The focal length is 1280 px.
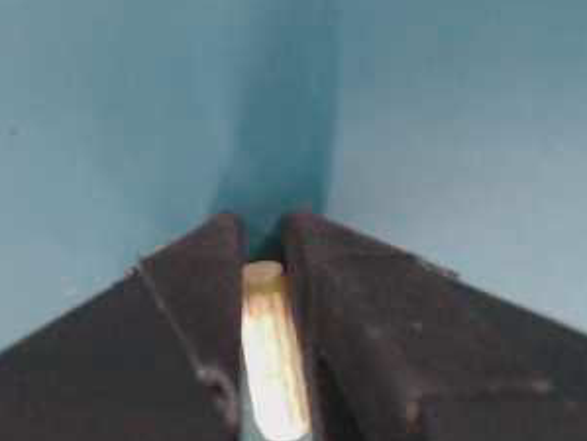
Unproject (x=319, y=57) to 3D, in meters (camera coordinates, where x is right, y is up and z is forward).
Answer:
(0.003, 0.019, 0.152)

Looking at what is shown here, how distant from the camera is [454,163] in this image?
16.0 centimetres

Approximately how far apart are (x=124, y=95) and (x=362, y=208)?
0.108 feet

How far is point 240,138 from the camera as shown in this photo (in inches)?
6.06

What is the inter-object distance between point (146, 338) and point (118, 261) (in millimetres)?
60

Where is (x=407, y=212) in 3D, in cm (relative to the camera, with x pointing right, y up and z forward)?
(1.4, 0.1, 16.1)

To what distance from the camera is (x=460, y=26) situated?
0.504 feet

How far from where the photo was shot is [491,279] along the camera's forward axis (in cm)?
16.8

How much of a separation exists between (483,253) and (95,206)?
5.0 centimetres

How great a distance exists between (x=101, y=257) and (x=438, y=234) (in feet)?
0.140

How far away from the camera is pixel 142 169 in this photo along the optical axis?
15.3 cm

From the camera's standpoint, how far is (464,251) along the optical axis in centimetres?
16.5

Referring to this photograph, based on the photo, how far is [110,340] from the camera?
98mm

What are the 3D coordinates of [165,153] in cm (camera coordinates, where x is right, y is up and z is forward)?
(-1.5, 0.8, 15.3)

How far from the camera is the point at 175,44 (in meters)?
0.149

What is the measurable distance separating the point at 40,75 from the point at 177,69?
1.6 centimetres

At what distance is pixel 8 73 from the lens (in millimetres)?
147
